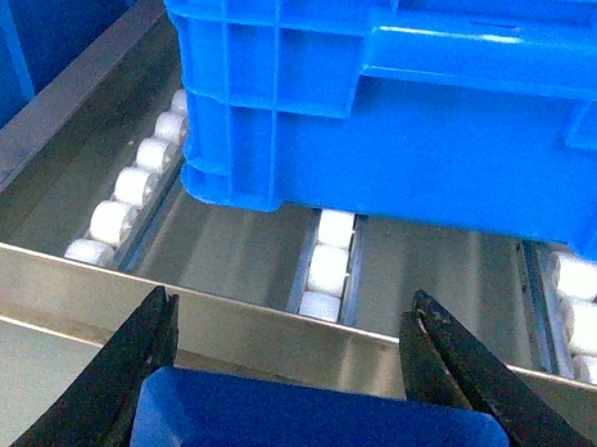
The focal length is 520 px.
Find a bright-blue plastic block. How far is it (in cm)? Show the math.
Pixel: (199, 420)
Edges: (135, 420), (494, 420)
Span in pixels = 494 - 135 = 359 px
Actual span ~ 4.7 cm
Depth = focal length * actual span / span in pixels = 520 * 4.7 / 359 = 6.8 cm
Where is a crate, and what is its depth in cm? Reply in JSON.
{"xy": [412, 31], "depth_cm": 22.2}
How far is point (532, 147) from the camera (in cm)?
26.5
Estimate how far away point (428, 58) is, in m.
0.227
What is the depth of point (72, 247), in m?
0.324
